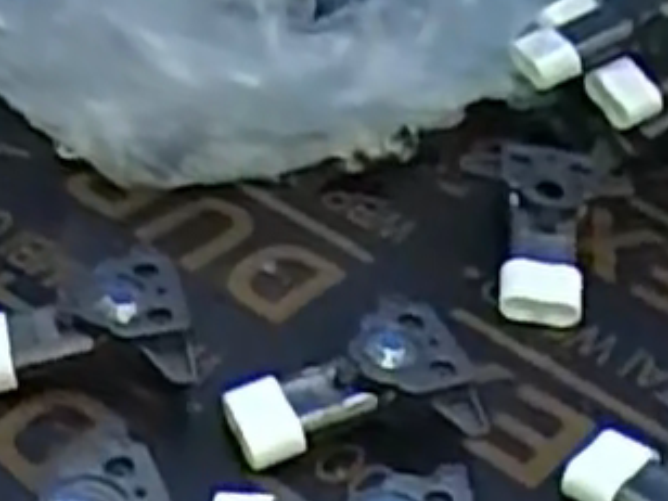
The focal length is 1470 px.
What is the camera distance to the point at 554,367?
45.5 centimetres

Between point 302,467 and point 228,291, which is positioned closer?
point 302,467

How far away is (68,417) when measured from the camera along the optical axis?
412 mm

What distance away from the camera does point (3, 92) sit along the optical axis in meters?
0.493

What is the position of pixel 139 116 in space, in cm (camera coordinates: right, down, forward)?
(-6.2, -4.3, 46.7)

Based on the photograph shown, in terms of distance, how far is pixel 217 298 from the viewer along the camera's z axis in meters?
0.457

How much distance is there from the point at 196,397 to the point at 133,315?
2.9 cm

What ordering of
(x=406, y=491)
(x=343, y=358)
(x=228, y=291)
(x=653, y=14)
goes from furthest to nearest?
1. (x=653, y=14)
2. (x=228, y=291)
3. (x=343, y=358)
4. (x=406, y=491)

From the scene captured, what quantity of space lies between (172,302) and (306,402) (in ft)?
0.156

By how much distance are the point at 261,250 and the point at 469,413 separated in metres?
0.102

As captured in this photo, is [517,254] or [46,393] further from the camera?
[517,254]

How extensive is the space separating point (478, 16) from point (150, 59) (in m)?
0.129

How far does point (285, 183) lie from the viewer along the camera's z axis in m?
0.503

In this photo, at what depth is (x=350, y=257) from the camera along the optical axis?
1.594ft

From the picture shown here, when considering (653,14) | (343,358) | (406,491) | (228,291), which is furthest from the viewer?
(653,14)

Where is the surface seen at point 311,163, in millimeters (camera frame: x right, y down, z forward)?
(-8, -30, 504)

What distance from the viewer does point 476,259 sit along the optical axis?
49.0 cm

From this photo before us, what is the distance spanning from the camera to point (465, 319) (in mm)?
460

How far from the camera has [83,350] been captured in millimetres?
410

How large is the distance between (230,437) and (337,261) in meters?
0.093

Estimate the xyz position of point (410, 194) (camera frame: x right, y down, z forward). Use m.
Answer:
(0.027, -0.020, 0.513)

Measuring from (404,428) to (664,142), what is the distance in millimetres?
202
